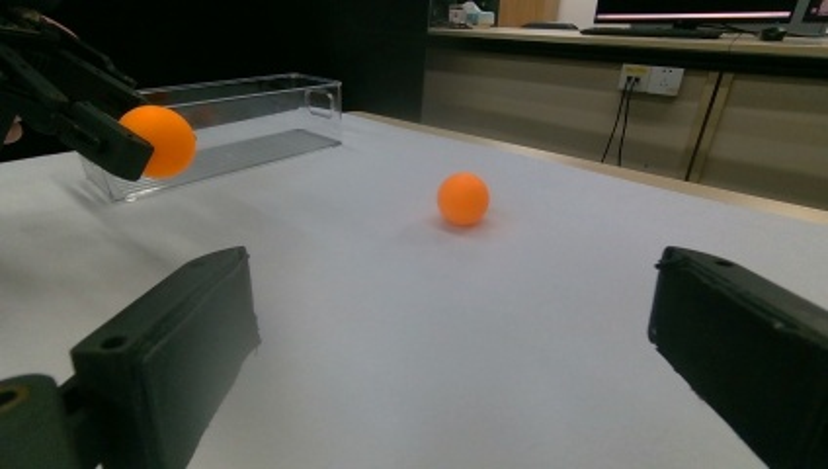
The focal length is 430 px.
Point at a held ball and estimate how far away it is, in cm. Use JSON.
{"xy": [159, 139], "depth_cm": 22.2}
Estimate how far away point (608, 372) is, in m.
0.198
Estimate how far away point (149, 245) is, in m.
0.300
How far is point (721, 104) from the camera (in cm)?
122.3
